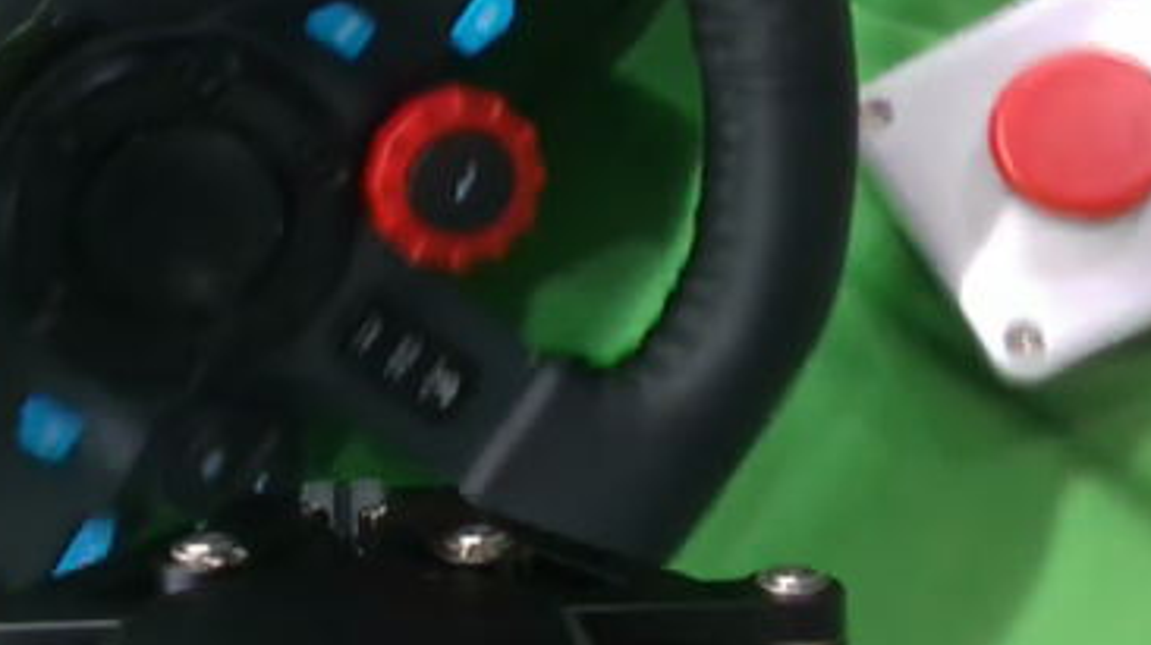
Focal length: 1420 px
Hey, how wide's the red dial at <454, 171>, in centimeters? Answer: Approx. 3.6 centimeters.
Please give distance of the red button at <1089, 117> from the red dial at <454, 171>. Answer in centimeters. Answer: Approx. 12.4 centimeters.
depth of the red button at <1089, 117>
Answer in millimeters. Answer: Approx. 279 millimeters.
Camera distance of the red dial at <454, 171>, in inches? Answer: Approx. 11.0 inches.
